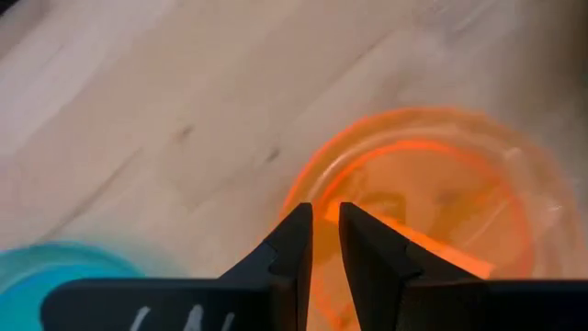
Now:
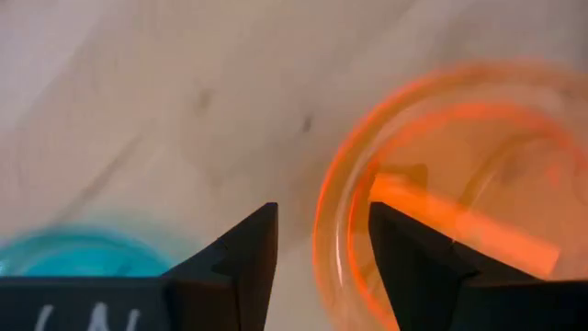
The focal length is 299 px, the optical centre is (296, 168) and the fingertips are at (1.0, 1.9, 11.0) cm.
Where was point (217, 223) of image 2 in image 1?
[194, 244]
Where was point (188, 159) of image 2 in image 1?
[169, 184]
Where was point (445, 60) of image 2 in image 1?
[389, 102]
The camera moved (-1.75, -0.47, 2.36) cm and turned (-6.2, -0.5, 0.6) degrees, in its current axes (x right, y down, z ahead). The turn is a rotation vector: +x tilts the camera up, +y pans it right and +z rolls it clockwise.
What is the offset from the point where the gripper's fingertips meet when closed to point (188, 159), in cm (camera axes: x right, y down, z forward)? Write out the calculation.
Match in image 1: (169, 184)
Lens distortion: small
With the camera's turn undone = (169, 184) rotated by (6.2, 0.5, -0.6) degrees = (172, 153)
Parallax in x = 172 − 188 = -16 px
Pixels from centre = 172 − 296 = -124 px
Depth = (focal length × move right − pixels from centre × move ahead) ÷ parallax = (299 × (-1.75) − (-124) × 2.36) ÷ (-16) = (-523.25 − (-292.64)) ÷ (-16) = -230.61 ÷ (-16) = 14.4 cm
Right of the camera = (x − centre x) × depth ÷ focal length = (188 − 296) × 14.4 ÷ 299 = -5.2 cm
Down from the camera = (y − centre y) × depth ÷ focal length = (159 − 168) × 14.4 ÷ 299 = -0.4 cm
From the fingertips = (right, down, depth) − fingertips = (-5.2, -0.4, 14.4) − (1.0, 1.9, 11.0) = (-6.2, -2.3, 3.4) cm
If I closed now, would that point be between the fingertips? no
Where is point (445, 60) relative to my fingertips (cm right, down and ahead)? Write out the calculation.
Match in image 1: (389, 102)
Lens distortion: small
With the camera's turn undone = (389, 102) rotated by (6.2, 0.5, -0.6) degrees = (394, 66)
Parallax in x = 394 − 445 = -51 px
Pixels from centre = 394 − 296 = 98 px
Depth = (focal length × move right − pixels from centre × move ahead) ÷ parallax = (299 × (-1.75) − 98 × 2.36) ÷ (-51) = (-523.25 − 231.28) ÷ (-51) = -754.53 ÷ (-51) = 14.8 cm
Right of the camera = (x − centre x) × depth ÷ focal length = (445 − 296) × 14.8 ÷ 299 = 7.4 cm
Down from the camera = (y − centre y) × depth ÷ focal length = (60 − 168) × 14.8 ÷ 299 = -5.3 cm
From the fingertips = (right, down, depth) − fingertips = (7.4, -5.3, 14.8) − (1.0, 1.9, 11.0) = (6.4, -7.2, 3.8) cm
If I closed now, would that point be between the fingertips? no
